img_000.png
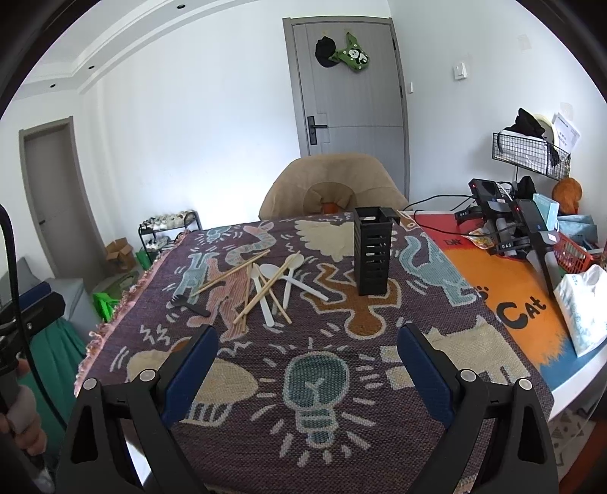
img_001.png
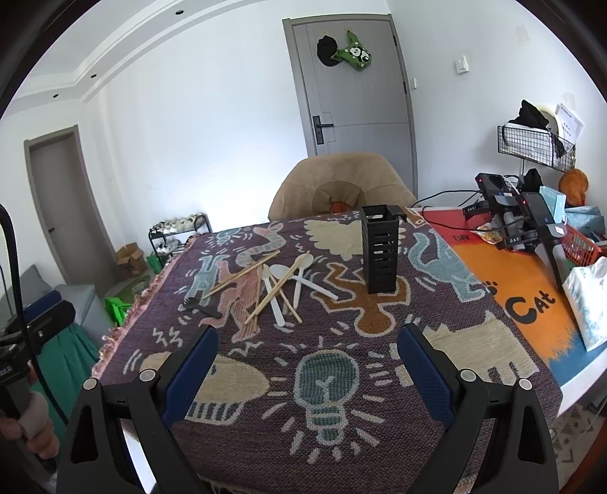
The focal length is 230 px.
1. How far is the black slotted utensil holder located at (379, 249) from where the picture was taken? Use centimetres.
32.6 centimeters
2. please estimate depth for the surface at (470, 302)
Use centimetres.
29.4 centimeters
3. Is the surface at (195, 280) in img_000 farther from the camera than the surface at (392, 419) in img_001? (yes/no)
yes
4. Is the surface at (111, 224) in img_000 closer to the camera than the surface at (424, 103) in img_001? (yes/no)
no
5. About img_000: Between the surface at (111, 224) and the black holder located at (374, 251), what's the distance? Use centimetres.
300.2 centimeters
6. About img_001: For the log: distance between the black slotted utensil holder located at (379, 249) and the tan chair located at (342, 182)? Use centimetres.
59.4 centimeters
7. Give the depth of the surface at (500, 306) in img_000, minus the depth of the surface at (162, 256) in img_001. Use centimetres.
-175.4 centimeters
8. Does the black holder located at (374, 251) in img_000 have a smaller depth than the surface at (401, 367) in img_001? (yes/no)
no
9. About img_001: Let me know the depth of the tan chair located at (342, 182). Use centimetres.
84.8 centimeters
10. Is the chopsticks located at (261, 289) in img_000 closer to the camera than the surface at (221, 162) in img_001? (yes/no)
yes
